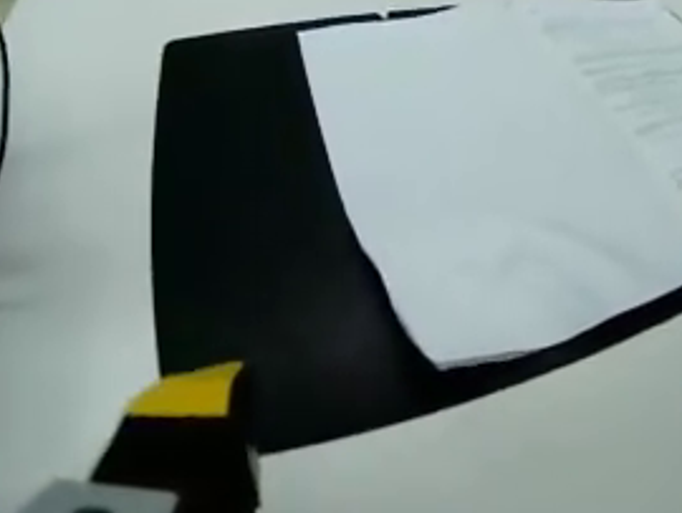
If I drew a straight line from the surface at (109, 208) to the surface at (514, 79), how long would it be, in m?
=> 0.286
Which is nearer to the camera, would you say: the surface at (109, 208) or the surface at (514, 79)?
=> surface at (109, 208)
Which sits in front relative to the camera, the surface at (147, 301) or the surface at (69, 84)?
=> surface at (147, 301)
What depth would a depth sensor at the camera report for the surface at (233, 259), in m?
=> 0.277
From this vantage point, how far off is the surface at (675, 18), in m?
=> 0.408
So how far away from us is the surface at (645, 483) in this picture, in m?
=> 0.195
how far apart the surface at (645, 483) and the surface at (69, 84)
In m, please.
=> 0.447
